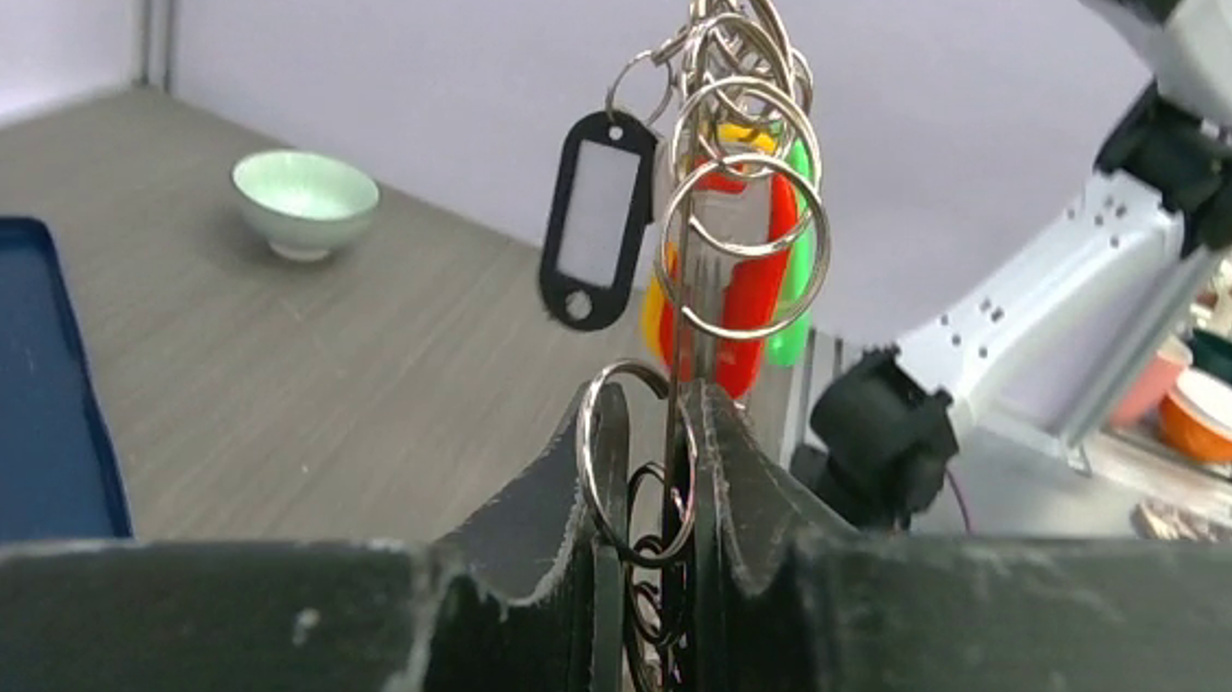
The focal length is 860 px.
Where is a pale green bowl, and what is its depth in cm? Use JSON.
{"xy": [311, 223], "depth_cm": 63.8}
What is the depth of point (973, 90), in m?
0.74
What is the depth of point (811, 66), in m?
0.76
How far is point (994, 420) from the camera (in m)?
0.84
